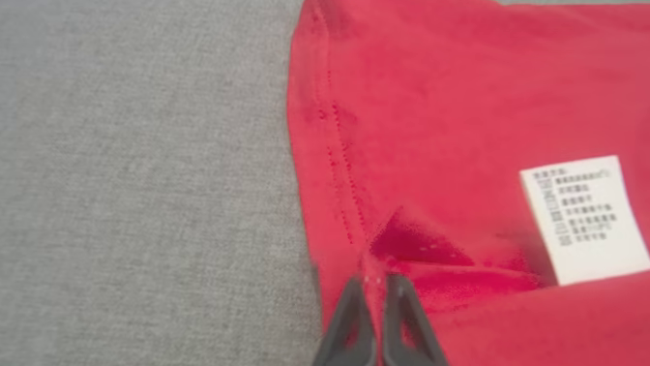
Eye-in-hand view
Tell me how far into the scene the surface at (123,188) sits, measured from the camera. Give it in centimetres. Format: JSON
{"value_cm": 15.9}
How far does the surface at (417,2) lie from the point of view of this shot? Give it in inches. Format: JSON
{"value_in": 8.5}
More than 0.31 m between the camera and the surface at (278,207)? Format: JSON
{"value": false}
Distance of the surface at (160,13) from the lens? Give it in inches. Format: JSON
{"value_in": 9.0}
